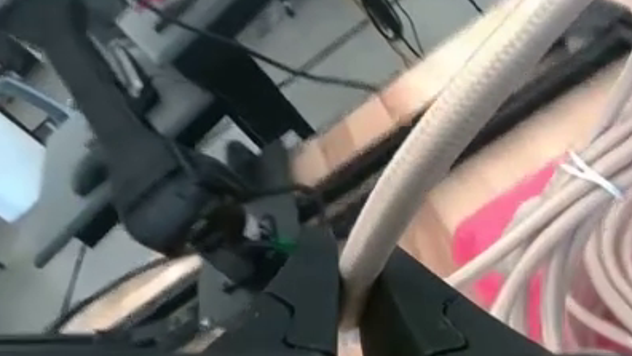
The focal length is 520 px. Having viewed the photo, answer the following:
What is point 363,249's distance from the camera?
8.3 cm

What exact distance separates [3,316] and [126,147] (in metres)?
3.429

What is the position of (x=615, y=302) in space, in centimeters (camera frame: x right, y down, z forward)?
(12.6, 5.2, 22.4)

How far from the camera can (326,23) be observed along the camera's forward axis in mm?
3033

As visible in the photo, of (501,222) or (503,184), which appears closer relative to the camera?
(501,222)

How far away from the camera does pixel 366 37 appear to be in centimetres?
260.1

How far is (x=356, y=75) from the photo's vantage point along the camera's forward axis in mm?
2416

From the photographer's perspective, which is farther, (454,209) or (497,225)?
(454,209)

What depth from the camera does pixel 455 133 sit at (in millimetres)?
75

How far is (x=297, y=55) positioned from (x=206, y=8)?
229.2 centimetres

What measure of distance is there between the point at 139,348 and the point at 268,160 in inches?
9.20

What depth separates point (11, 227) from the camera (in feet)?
13.844

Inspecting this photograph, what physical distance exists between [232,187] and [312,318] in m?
0.394

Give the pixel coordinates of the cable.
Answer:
(380,230)

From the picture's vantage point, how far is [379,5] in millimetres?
1182

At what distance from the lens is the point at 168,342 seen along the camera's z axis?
0.511 m

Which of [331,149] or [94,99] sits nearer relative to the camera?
[94,99]

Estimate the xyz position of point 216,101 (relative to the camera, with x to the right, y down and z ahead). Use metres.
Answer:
(-0.150, -0.115, 0.769)
